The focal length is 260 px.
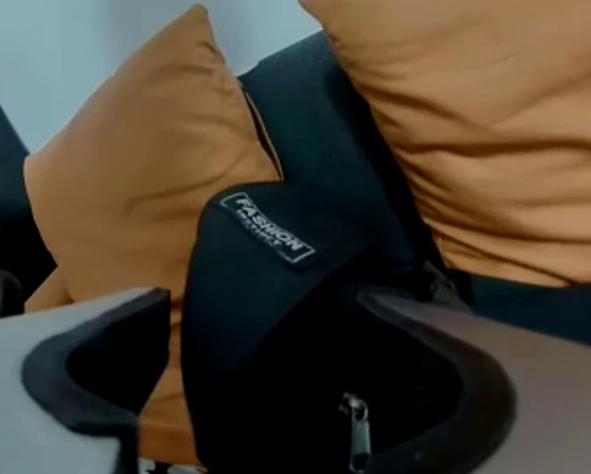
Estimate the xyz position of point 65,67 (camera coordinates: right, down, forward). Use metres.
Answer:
(-0.410, -0.277, 0.298)

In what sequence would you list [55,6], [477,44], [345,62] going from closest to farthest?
1. [477,44]
2. [345,62]
3. [55,6]

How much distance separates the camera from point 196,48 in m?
0.203

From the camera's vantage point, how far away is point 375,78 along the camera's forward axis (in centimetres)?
15.6

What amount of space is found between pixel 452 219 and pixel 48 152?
1.611ft

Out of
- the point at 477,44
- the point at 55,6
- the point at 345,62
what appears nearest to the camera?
the point at 477,44

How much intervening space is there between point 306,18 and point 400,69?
7.95 inches

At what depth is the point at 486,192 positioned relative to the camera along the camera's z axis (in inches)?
6.41

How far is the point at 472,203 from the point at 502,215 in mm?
23

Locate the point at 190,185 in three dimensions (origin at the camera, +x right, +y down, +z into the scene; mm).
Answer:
(-93, -43, 222)

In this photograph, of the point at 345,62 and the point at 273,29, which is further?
the point at 273,29

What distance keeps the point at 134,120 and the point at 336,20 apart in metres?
0.204

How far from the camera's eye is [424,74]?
13.8 cm

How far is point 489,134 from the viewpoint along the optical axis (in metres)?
0.140

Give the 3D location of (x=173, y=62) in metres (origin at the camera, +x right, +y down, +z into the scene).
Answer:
(-0.116, -0.163, 0.198)

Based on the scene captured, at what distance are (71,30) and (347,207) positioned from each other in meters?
0.522

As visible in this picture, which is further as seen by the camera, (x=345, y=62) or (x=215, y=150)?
(x=215, y=150)

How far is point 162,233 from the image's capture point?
0.238 m

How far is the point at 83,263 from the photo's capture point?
27.2cm

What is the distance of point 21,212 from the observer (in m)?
0.418

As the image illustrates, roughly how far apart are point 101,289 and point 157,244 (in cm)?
11.9

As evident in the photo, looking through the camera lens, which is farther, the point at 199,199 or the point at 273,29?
the point at 273,29

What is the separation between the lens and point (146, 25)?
10.19 inches
